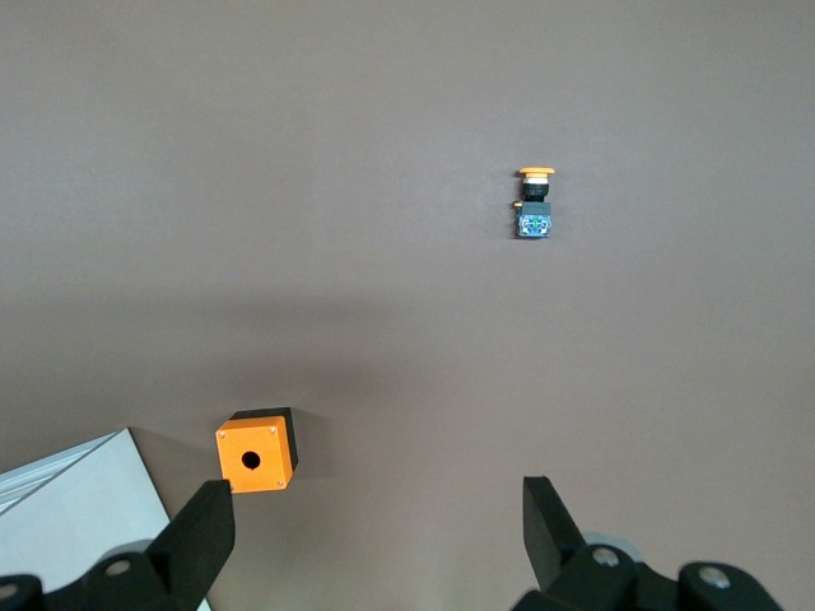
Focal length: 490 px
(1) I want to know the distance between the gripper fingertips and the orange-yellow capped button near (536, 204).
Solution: That's about 44.5 cm.
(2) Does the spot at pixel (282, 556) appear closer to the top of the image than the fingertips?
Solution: No.
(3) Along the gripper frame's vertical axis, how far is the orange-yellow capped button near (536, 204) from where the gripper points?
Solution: Shift 12.9 cm up.
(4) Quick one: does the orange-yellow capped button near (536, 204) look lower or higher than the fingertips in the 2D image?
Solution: In the 2D image, the orange-yellow capped button near (536, 204) appears higher than the fingertips.
